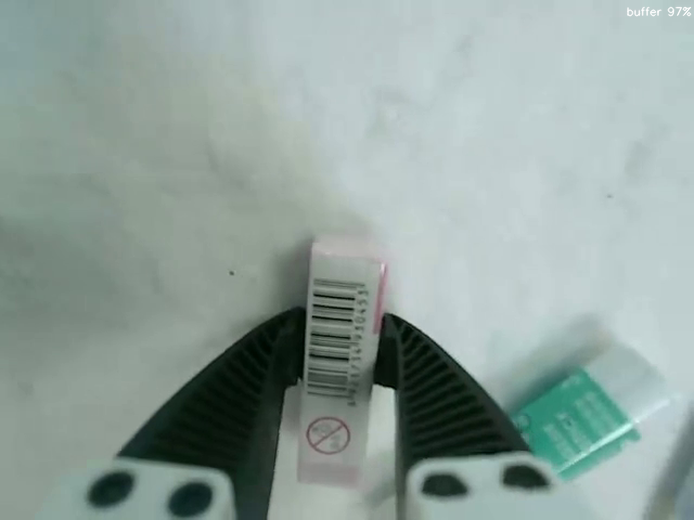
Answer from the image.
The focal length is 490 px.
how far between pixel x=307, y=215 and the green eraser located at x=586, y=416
9.5 centimetres.
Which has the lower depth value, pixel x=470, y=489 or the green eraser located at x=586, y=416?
Pixel x=470, y=489.
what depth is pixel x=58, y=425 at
14.5 centimetres.
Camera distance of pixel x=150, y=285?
13.4 centimetres.
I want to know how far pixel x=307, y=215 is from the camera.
12.9 centimetres.
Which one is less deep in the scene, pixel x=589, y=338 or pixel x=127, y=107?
Pixel x=127, y=107.
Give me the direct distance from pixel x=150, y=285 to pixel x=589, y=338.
12.4 centimetres.
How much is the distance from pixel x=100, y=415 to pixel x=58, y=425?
1.3 centimetres.
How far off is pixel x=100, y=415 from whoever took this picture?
14.5 centimetres.
